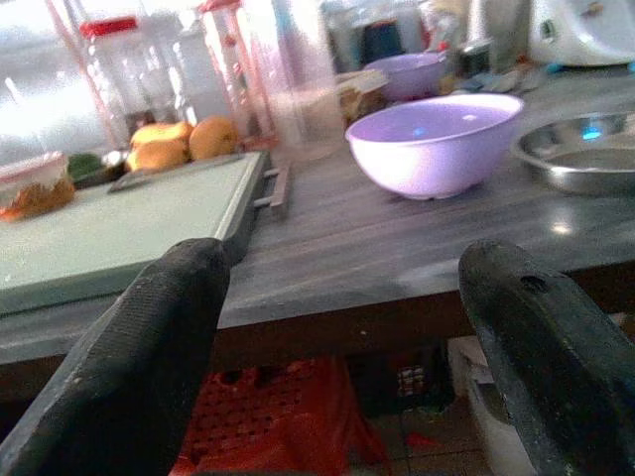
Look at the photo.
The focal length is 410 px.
Query: What distance separates the surface at (85, 294) from the camera in cm? Roughly is fine. Reply in plain English.
Result: About 31 cm.
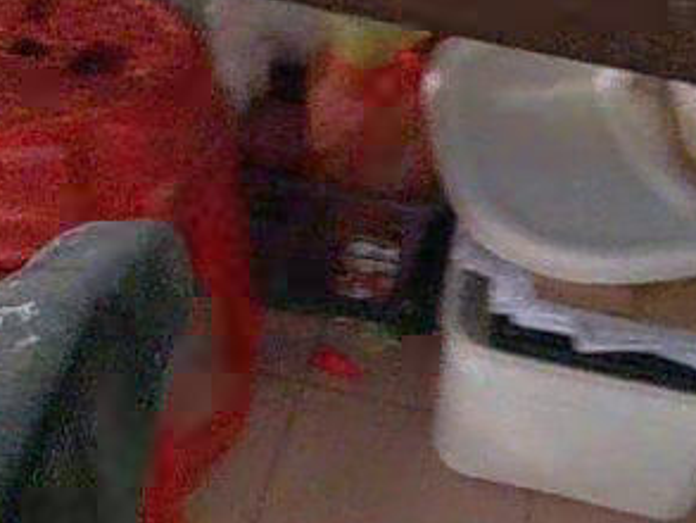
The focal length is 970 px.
Query: What distance separates the surface at (666, 105) from the camera in cm? Roughly is fine. Reply in plain English.
Result: About 107 cm.
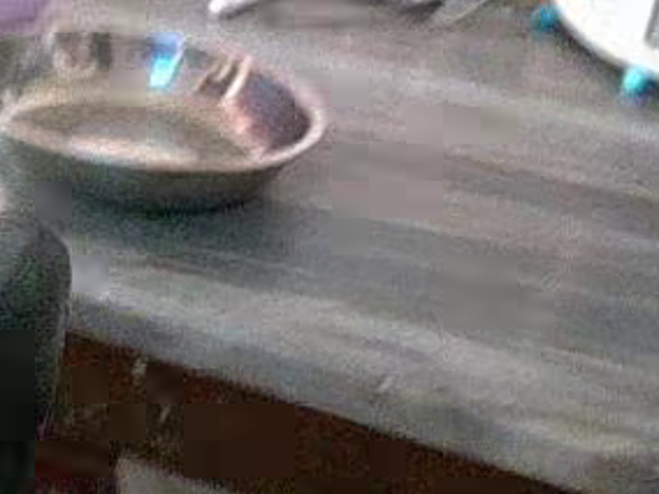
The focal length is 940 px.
Query: What distance separates the surface at (595, 107) from the camera in cm? Roughly is fine. Reply in plain English.
Result: About 57 cm.
